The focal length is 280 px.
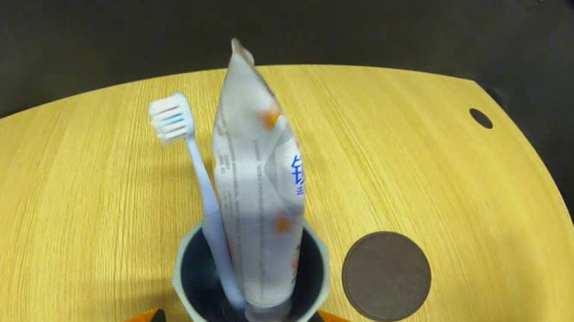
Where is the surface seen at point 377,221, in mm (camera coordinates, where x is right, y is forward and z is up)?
(95, 266, -66)

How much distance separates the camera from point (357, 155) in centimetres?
32.0

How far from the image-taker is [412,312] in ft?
0.663

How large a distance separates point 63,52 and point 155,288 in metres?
0.362

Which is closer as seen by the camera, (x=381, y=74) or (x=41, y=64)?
(x=41, y=64)

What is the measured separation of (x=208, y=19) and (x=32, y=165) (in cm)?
32.2

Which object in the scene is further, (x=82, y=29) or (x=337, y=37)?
(x=337, y=37)

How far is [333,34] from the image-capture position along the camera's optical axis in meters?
0.378

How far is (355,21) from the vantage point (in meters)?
0.358

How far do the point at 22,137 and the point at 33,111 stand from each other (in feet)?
0.224

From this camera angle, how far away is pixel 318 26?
0.357 metres

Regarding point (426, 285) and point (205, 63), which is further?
point (205, 63)

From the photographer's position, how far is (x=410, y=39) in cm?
40.6

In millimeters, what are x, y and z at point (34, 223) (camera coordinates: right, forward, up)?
(-275, 200, -70)

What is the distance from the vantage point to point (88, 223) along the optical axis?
21.8 cm

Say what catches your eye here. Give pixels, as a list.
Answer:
- cup (204, 289)

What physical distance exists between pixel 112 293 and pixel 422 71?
24.92 inches

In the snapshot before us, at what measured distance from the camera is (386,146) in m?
0.339
